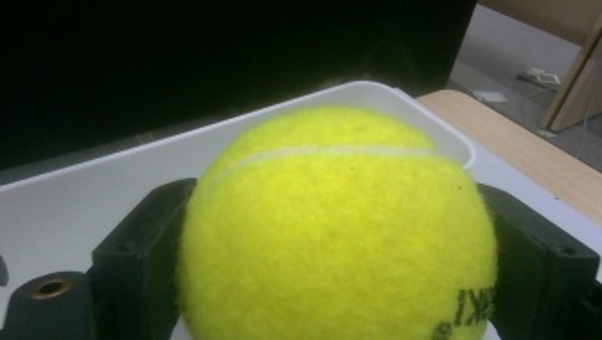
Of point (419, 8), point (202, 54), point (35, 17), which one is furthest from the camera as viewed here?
point (419, 8)

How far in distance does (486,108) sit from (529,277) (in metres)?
0.450

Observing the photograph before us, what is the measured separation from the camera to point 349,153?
0.056 metres

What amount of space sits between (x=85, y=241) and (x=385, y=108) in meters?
0.196

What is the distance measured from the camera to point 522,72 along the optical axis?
6.480 ft

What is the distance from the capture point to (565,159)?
40.5cm

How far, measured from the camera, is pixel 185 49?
104.0 cm

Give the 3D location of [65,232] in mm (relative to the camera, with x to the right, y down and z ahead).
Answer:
(-123, 33, 199)

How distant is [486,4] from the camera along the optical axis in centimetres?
166.3

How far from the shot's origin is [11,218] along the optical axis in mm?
181

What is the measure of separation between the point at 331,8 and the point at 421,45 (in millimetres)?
358

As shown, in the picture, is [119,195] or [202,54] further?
[202,54]

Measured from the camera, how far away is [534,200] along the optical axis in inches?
12.79

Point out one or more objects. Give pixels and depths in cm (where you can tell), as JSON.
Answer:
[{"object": "white bin", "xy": [135, 177], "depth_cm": 20.6}, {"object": "tennis ball", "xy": [338, 252]}]

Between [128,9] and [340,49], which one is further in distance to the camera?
[340,49]

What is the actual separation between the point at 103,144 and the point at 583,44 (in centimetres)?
166.1

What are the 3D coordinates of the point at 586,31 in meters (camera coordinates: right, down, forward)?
(0.995, -0.483, 1.387)

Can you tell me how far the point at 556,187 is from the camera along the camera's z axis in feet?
1.214
